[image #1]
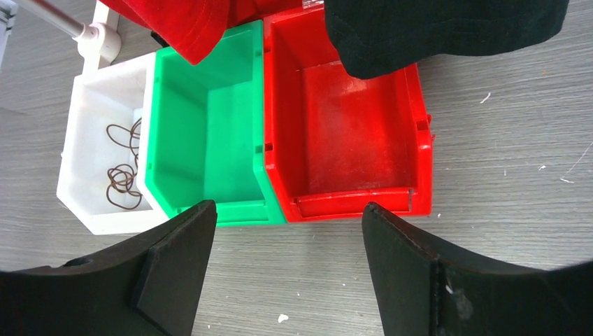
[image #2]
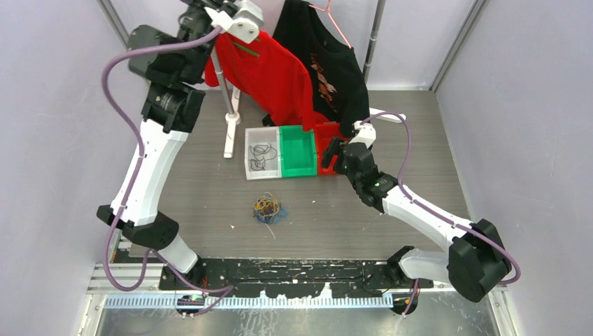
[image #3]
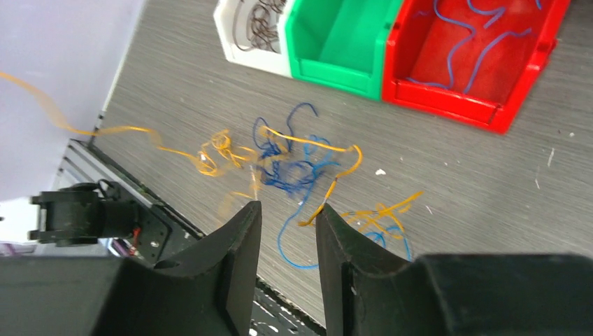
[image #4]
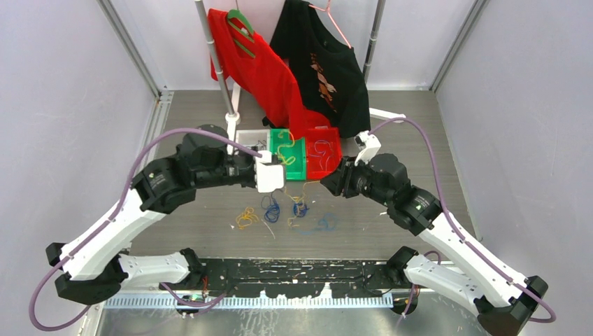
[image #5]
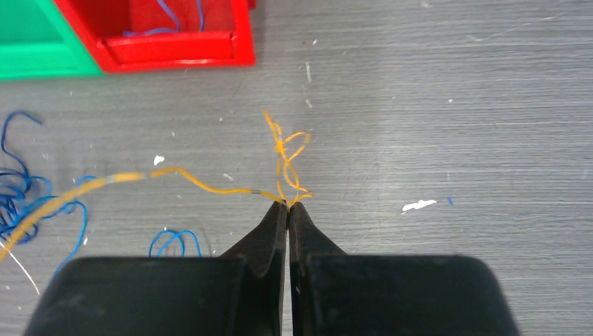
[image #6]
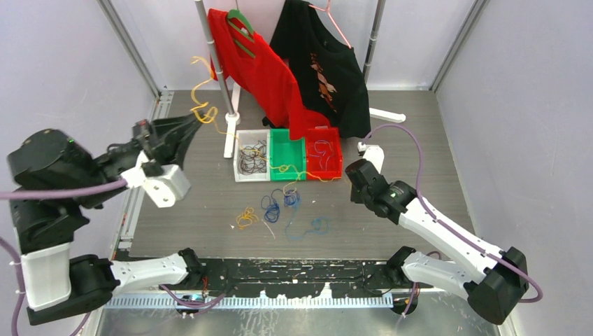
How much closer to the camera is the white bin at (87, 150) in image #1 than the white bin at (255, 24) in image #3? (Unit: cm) 9.5 centimetres
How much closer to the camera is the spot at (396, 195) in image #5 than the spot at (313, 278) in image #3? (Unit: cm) 10.1 centimetres
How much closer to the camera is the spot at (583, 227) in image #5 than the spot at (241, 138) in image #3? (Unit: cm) 18.9 centimetres
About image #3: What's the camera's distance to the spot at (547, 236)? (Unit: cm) 26.5 centimetres
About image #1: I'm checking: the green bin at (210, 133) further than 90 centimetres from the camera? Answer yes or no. no
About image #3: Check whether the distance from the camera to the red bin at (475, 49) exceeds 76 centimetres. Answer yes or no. no
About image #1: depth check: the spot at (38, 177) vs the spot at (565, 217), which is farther the spot at (38, 177)
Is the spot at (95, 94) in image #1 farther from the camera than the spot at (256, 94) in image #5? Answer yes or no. yes
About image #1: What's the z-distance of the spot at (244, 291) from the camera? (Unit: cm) 30.5 centimetres
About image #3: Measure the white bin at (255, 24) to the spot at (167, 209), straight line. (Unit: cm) 32.8 centimetres
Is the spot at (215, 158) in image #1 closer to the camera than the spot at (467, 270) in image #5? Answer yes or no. no
